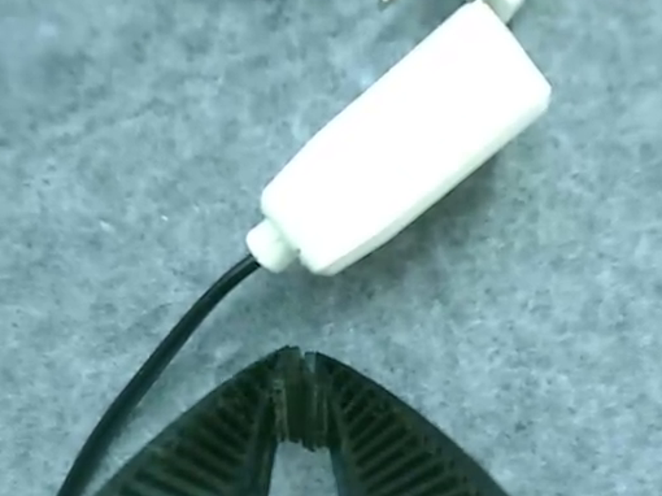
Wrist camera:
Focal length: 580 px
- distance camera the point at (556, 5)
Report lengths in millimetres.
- 114 millimetres.
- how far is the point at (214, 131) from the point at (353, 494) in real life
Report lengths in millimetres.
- 76 millimetres.
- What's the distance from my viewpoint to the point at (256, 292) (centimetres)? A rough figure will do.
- 13 centimetres.
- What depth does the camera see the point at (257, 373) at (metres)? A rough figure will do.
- 0.11 metres.
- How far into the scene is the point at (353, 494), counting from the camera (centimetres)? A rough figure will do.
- 9 centimetres.
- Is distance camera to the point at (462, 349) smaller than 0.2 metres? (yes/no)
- Yes.
